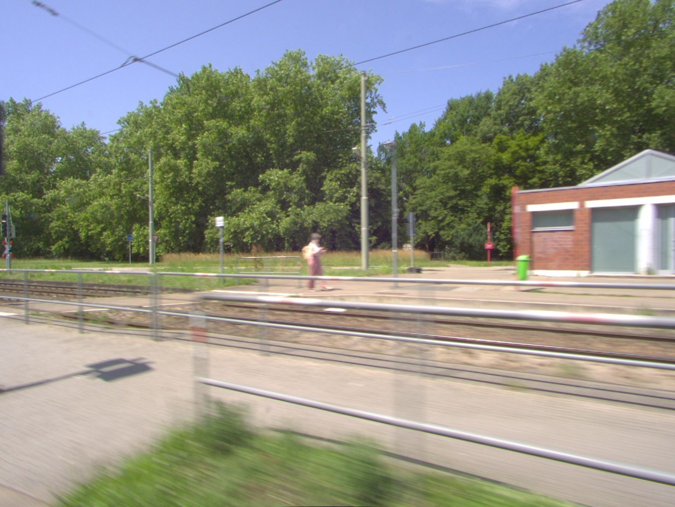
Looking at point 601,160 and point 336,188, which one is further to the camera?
point 336,188

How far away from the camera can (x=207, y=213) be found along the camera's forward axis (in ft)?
151

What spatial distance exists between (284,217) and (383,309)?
33.3m

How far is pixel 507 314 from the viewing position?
347 inches

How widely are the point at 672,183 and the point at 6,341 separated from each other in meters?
19.0

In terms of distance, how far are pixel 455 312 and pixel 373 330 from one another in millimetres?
3091

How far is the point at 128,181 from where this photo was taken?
1989 inches

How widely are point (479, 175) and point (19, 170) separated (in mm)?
69591

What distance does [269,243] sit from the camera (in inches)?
1655

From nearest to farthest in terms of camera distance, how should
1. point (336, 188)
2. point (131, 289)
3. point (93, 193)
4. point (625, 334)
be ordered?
point (625, 334), point (131, 289), point (336, 188), point (93, 193)

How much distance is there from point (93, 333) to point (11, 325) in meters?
2.27

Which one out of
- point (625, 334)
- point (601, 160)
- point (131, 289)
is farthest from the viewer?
point (601, 160)

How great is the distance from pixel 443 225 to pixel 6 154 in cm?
4285

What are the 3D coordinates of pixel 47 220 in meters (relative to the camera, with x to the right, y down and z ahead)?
(-44.12, -4.76, 62.01)

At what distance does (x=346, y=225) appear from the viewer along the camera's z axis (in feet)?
139

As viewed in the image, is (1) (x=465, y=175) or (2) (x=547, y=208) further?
(1) (x=465, y=175)

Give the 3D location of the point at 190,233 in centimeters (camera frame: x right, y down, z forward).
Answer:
(-1601, -210, 4491)

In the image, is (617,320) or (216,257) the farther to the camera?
(216,257)

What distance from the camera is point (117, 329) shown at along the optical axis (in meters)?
6.96

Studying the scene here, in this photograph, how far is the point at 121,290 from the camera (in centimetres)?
1615

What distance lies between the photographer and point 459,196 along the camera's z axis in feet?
138

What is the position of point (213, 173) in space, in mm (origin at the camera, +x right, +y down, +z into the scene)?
(-13471, -8308, 44735)

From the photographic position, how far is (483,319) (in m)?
8.93
